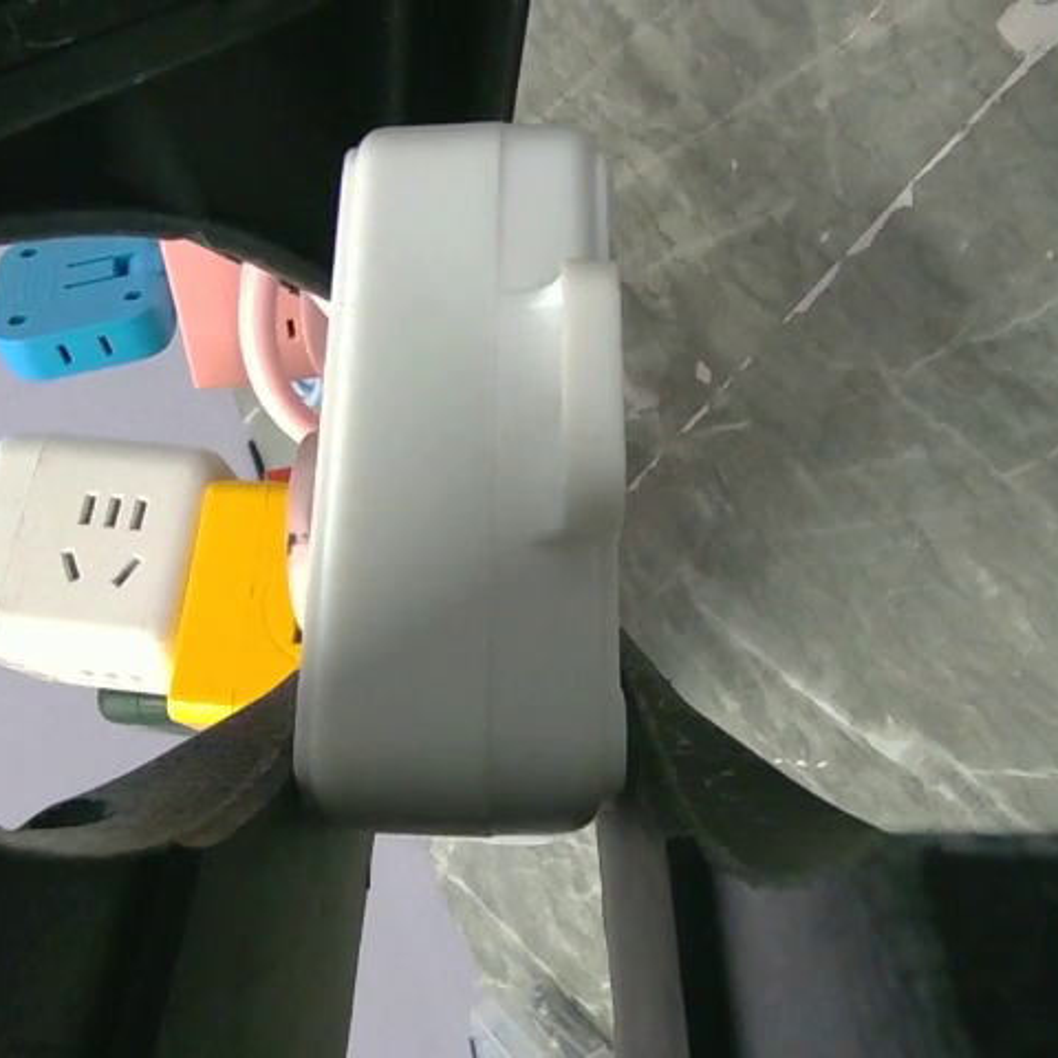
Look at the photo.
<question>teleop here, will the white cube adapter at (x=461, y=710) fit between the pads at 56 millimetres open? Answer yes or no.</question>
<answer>Yes.</answer>
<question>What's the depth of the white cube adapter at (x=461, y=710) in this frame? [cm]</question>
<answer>9.0 centimetres.</answer>
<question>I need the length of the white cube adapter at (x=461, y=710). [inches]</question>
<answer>2.9 inches.</answer>
